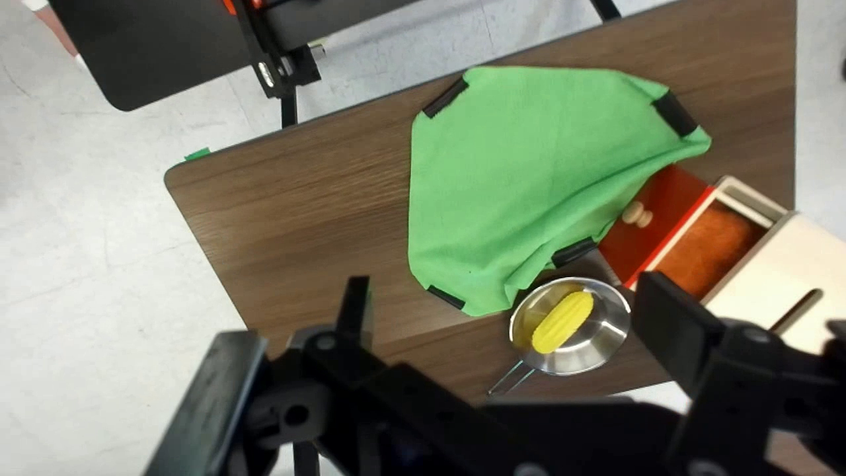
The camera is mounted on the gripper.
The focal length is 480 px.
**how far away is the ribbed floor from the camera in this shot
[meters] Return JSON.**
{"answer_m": null}

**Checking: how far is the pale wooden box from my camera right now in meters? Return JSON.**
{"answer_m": 0.398}

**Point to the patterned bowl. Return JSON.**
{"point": null}

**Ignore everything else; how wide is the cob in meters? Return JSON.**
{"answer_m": 0.036}

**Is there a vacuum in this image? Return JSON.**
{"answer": false}

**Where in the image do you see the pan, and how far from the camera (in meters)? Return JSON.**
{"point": [611, 336], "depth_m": 0.586}

